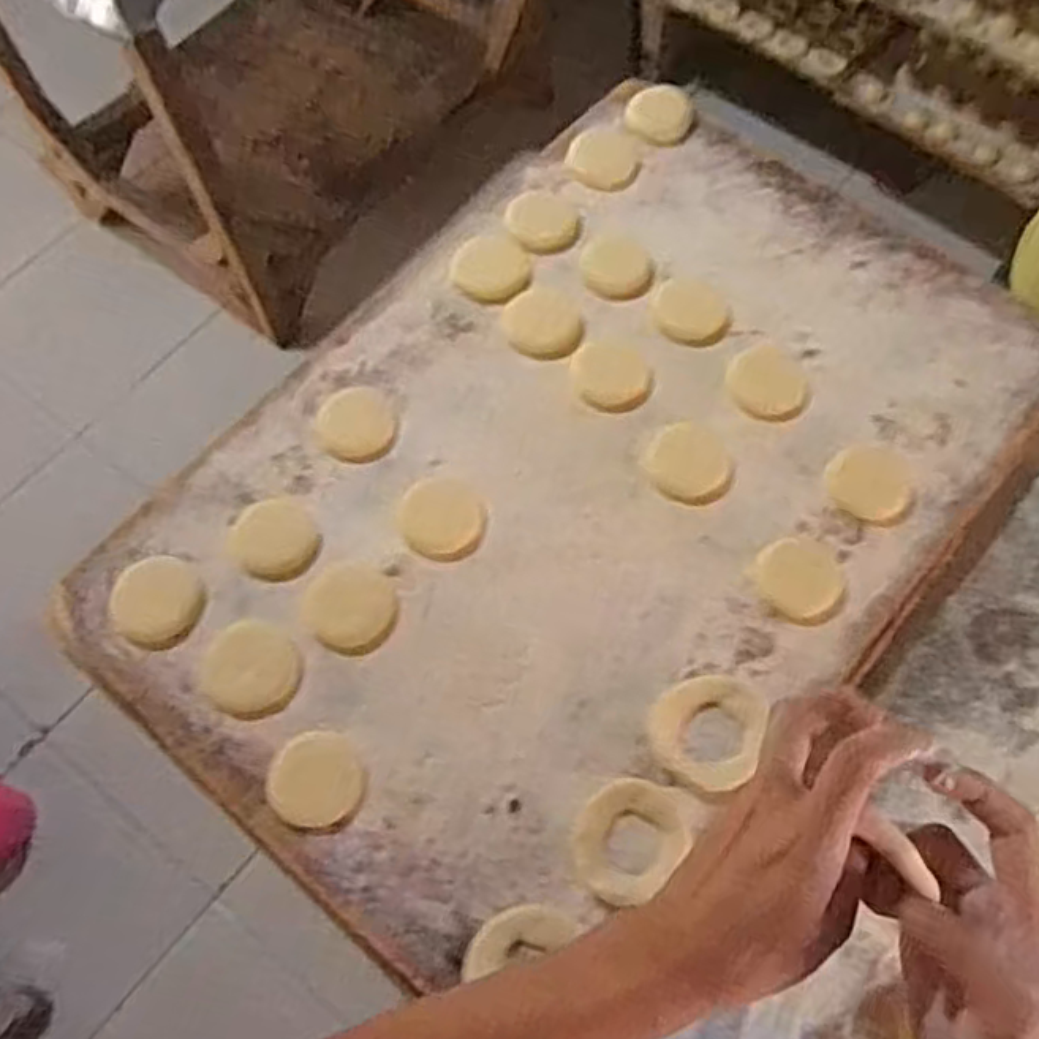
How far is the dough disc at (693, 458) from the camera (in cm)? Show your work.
Edge pixels: (642, 463), (733, 463)
Physical span ≈ 6.1 cm
Apparent span = 733 − 642 = 91 px
Focal length ≈ 940 px
Depth = focal length × physical span ÷ apparent span = 940 × 6.1 ÷ 91 = 63.0 cm
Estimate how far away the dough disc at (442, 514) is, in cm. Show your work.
Edge pixels: (396, 519), (488, 519)
Physical span ≈ 6.0 cm
Apparent span = 488 − 396 = 92 px
Depth = focal length × physical span ÷ apparent span = 940 × 6.0 ÷ 92 = 61.3 cm
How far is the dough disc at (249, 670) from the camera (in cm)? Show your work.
Edge pixels: (195, 670), (303, 670)
Physical span ≈ 6.7 cm
Apparent span = 303 − 195 = 108 px
Depth = focal length × physical span ÷ apparent span = 940 × 6.7 ÷ 108 = 58.3 cm
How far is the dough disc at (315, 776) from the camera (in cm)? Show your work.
Edge pixels: (315, 730), (315, 833)
Physical span ≈ 6.0 cm
Apparent span = 833 − 730 = 103 px
Depth = focal length × physical span ÷ apparent span = 940 × 6.0 ÷ 103 = 54.8 cm
